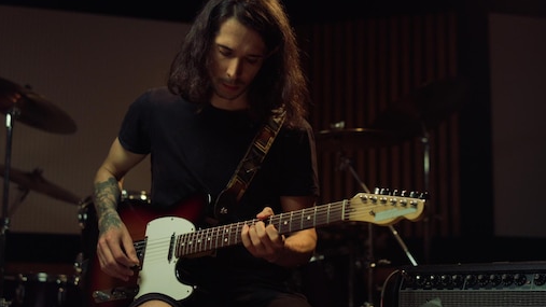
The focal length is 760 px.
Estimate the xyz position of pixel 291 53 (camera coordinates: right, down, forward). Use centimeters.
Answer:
(8, -42, 315)

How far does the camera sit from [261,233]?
8.06 ft

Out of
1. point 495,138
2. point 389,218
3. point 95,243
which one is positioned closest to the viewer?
point 389,218

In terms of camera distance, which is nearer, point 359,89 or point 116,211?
point 116,211

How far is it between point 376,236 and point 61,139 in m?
2.82

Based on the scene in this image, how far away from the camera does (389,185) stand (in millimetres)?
6742

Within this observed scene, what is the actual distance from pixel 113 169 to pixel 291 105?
2.53 feet

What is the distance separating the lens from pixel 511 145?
645 cm

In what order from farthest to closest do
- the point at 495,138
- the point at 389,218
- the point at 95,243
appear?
1. the point at 495,138
2. the point at 95,243
3. the point at 389,218

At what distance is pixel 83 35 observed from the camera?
21.2ft

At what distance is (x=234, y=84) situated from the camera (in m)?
2.86

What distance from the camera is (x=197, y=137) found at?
2.92 metres

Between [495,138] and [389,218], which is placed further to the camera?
[495,138]

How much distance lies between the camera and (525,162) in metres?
6.46

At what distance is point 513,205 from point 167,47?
10.7ft

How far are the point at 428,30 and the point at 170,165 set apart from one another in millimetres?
4386

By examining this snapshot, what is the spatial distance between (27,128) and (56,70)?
54 centimetres

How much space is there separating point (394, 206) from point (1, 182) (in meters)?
4.77

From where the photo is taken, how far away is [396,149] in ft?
22.4

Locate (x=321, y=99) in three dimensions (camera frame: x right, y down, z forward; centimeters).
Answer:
(45, -50, 695)

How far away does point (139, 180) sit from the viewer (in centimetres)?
631

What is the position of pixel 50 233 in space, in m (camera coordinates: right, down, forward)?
(-1.83, 0.65, 6.28)
